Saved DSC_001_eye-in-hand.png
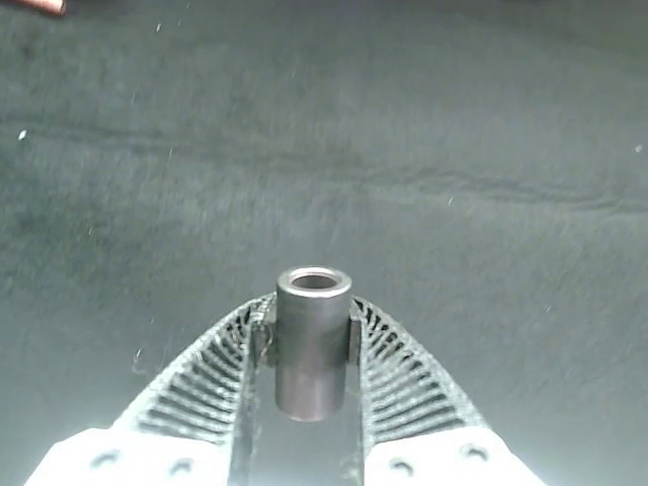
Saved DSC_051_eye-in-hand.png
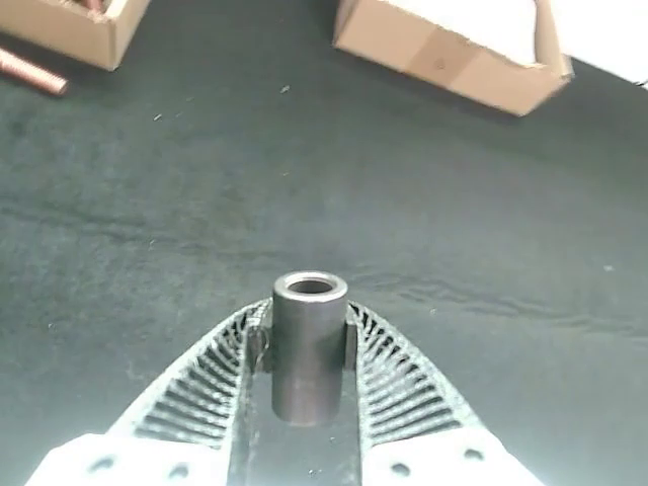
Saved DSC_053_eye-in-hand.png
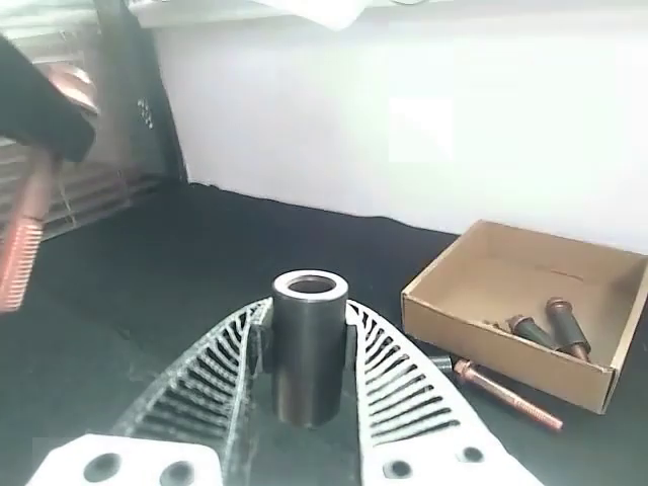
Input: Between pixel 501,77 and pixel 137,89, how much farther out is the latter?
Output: By about 25 centimetres.
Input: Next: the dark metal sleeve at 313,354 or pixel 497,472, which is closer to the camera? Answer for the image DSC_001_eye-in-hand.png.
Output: Should be pixel 497,472.
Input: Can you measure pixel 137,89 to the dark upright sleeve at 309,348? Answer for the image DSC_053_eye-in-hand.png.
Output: Just about 67 centimetres.
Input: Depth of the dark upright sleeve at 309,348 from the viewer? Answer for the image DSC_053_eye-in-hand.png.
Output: Close to 12 centimetres.
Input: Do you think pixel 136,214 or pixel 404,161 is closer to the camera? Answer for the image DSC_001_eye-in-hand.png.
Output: Closer: pixel 136,214
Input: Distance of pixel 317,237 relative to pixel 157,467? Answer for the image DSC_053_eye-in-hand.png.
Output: I get 48 centimetres.
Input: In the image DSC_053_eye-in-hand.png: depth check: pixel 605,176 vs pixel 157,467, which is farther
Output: Pixel 605,176 is further away.
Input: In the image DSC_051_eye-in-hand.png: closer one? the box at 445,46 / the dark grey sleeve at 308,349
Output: The dark grey sleeve is nearer.
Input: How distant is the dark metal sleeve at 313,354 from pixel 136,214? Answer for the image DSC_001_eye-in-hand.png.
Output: 17 centimetres or so.
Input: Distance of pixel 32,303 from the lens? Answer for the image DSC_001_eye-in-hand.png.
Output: Maybe 22 centimetres.
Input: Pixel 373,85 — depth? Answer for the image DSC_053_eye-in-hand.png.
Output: That's 50 centimetres.
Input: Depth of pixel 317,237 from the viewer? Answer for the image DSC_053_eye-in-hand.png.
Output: I'd say 55 centimetres.
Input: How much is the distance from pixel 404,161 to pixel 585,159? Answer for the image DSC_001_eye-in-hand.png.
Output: Around 15 centimetres, point to point.
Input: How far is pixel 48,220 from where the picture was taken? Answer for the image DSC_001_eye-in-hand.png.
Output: Around 23 centimetres.
